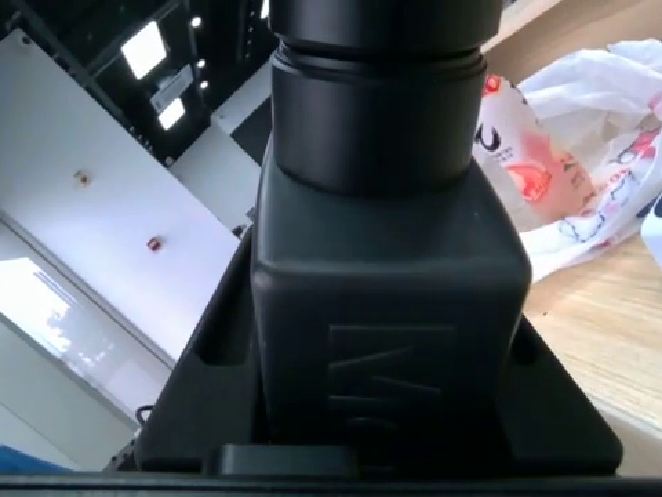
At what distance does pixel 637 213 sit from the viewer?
1.262ft

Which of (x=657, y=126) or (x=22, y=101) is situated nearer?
(x=657, y=126)

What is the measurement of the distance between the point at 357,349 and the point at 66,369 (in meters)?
3.678

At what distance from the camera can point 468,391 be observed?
0.068m

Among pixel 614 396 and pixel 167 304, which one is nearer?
pixel 614 396

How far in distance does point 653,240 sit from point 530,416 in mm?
297

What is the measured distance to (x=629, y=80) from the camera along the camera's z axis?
48.1 centimetres

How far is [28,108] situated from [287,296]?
4.000 metres

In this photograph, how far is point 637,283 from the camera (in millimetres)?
353

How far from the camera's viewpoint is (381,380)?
0.219 feet

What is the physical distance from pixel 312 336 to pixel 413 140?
3.1 cm

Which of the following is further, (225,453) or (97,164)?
(97,164)

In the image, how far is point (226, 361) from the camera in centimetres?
8.1

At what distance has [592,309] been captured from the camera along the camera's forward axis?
37.2 cm

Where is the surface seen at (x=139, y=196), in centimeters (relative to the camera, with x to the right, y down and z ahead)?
(-154.8, -41.6, 359.7)

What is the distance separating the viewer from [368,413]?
7.1 cm

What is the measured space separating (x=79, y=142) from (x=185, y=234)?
105.1 cm

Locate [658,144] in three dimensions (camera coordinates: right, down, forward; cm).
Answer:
(27.9, -8.9, 38.9)

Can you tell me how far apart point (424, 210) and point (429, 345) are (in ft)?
0.064

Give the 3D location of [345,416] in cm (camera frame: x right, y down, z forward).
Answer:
(0.2, 2.6, 7.1)

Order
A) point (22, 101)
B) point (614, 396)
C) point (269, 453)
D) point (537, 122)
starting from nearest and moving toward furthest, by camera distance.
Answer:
point (269, 453) → point (614, 396) → point (537, 122) → point (22, 101)

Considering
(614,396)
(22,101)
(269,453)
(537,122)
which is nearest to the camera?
(269,453)

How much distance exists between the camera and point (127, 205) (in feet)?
11.836
